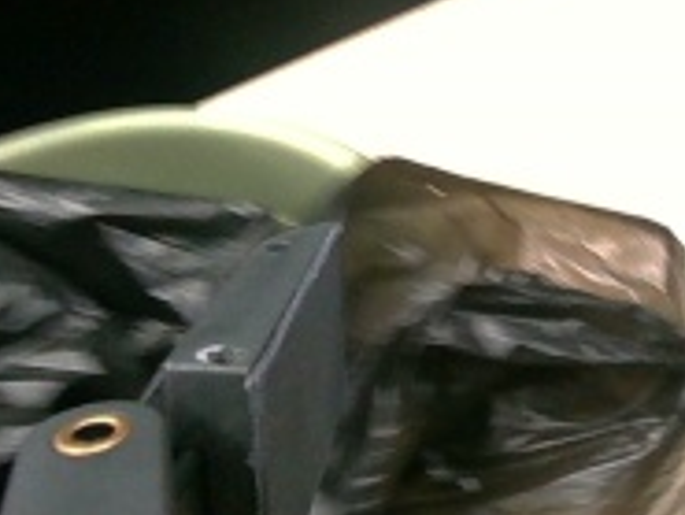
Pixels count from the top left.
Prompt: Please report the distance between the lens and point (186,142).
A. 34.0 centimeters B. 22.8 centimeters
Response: B. 22.8 centimeters

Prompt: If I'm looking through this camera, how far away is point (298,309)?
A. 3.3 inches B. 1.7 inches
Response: A. 3.3 inches

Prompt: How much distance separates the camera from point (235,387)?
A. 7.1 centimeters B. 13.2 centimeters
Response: A. 7.1 centimeters

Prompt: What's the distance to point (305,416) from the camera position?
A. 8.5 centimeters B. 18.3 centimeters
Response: A. 8.5 centimeters

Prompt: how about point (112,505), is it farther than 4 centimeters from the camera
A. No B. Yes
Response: B. Yes

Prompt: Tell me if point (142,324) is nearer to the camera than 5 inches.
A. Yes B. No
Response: B. No

